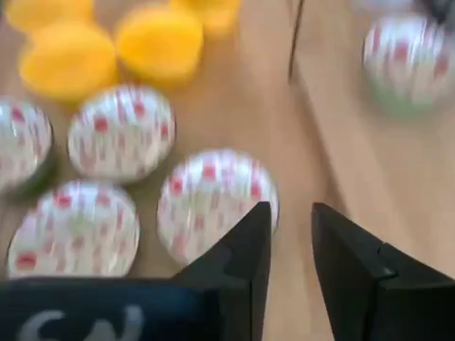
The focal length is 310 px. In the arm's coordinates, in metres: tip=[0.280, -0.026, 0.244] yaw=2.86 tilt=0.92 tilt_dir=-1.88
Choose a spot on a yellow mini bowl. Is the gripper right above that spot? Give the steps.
Yellow mini bowl: pixel (160, 32)
Going straight down, the gripper lands at: (267, 305)
Gap right in the image ~ -0.155 m
Gap up in the image ~ 0.370 m
Image right, in the arm's axes = (cos(yaw), sin(yaw)) = (cos(2.86), sin(2.86)) = (-0.961, 0.278)
Image up, in the arm's axes = (-sin(yaw), cos(yaw)) = (-0.278, -0.961)
Move = gap right * image right + gap up * image up = -0.155 * (-0.961, 0.278) + 0.370 * (-0.278, -0.961) = (0.046, -0.399) m
Goal = tip + move = (0.280, -0.026) + (0.046, -0.399) = (0.326, -0.425) m
Distance to move = sqrt(0.046**2 + (-0.399)**2) = 0.402 m
Lined up (within 0.02 m)? 0.402 >= 0.02, so no
